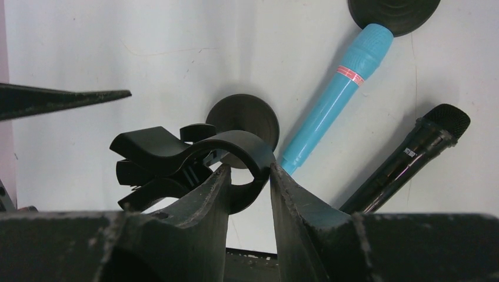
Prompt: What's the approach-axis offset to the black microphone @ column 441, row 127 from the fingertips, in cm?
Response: About 11.5cm

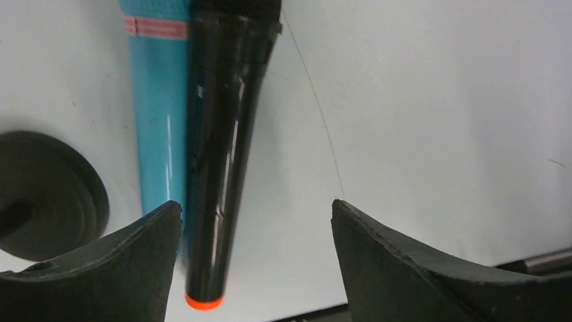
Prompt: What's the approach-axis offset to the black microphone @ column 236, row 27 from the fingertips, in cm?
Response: About 7.4cm

